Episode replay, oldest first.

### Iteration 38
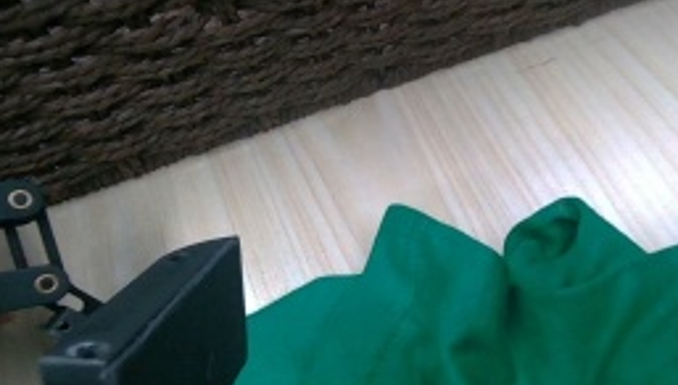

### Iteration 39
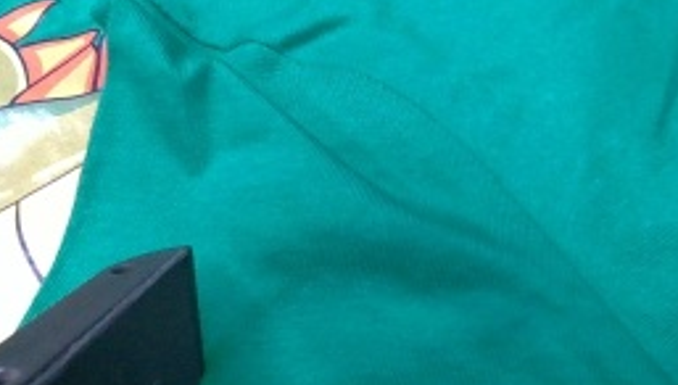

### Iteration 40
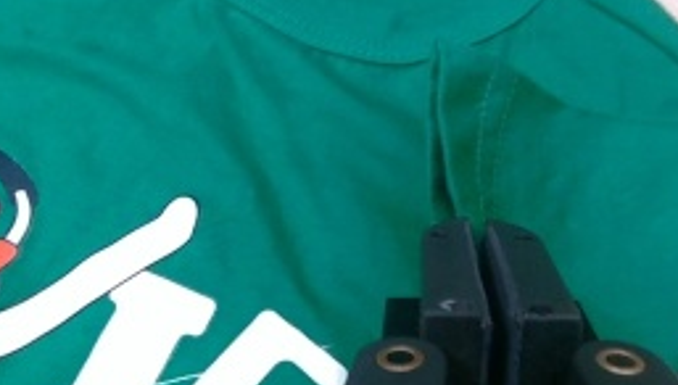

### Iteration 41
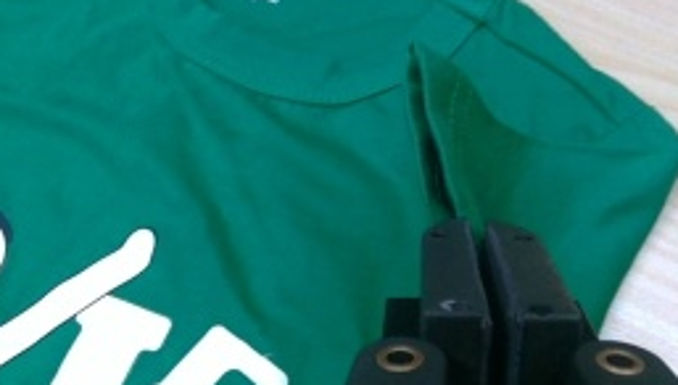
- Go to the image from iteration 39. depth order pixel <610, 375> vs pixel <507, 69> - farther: pixel <507, 69>
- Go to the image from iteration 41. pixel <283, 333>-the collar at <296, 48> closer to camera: pixel <283, 333>
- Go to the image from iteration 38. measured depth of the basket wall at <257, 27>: 192 mm
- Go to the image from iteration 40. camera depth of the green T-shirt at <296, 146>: 147 mm
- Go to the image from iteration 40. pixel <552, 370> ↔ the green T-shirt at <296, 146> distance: 92 mm
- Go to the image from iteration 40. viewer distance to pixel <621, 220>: 124 mm
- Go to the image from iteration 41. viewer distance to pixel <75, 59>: 207 mm
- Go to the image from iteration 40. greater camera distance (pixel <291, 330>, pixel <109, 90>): pixel <109, 90>
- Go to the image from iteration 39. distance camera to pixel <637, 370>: 72 mm
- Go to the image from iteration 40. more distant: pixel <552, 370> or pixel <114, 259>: pixel <114, 259>
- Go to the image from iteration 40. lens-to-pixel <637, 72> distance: 156 mm
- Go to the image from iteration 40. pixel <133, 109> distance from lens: 158 mm
